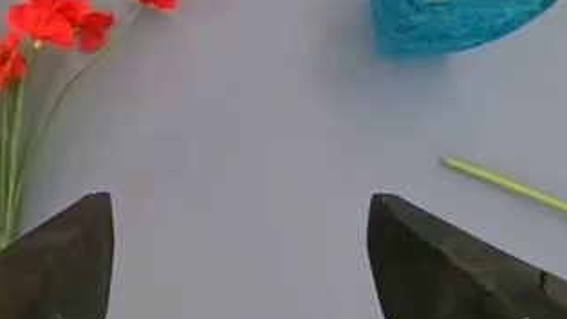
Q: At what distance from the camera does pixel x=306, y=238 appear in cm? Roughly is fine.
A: 31
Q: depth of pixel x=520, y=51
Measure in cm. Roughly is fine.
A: 35
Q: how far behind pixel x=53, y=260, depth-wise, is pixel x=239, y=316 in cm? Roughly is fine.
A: 23
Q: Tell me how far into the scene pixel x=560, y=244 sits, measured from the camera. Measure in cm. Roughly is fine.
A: 33
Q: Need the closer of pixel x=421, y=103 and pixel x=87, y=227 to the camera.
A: pixel x=87, y=227
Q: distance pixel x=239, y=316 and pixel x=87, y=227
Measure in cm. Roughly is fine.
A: 23
